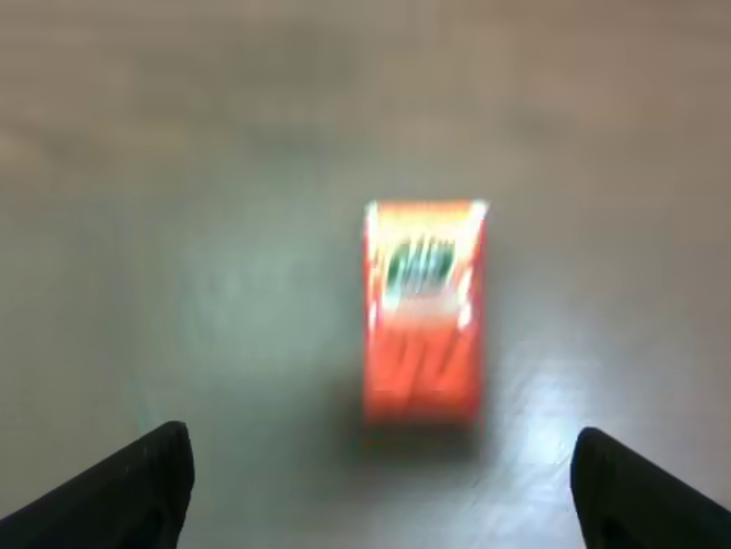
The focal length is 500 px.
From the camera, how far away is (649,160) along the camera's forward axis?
17.1 centimetres

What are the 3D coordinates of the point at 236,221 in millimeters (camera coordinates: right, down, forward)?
(-46, -19, 179)

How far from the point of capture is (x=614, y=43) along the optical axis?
0.174 metres

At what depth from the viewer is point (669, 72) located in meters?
0.172

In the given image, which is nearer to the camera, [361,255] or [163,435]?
[163,435]

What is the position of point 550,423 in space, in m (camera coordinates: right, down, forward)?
(0.063, 0.051, 0.167)

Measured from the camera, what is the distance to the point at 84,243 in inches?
7.14

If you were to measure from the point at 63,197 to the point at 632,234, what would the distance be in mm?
206

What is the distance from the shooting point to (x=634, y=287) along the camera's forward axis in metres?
0.168

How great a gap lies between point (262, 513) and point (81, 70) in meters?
0.175

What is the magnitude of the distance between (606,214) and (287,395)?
128 millimetres

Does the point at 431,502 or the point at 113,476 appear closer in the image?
the point at 113,476

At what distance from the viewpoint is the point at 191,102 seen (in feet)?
0.600

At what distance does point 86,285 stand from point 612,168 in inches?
7.61

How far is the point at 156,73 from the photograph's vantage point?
185 mm

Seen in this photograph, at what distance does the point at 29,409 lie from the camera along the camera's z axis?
0.178m
